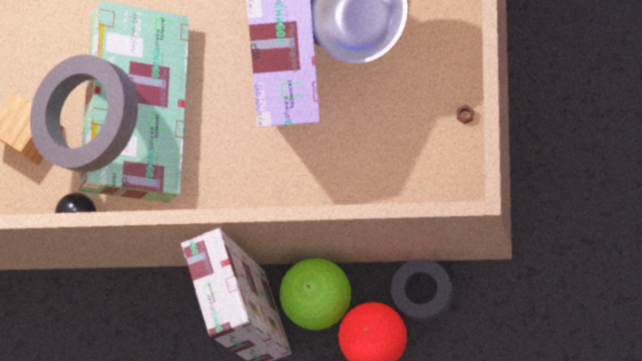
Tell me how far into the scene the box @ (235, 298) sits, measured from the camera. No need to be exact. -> That's 4 ft.
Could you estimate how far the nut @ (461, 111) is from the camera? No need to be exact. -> It's roughly 4 ft from the lens.
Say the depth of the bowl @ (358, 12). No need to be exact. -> About 4 ft from the camera.
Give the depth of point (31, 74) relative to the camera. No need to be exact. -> Approximately 5 ft.
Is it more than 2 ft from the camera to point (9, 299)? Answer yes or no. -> yes
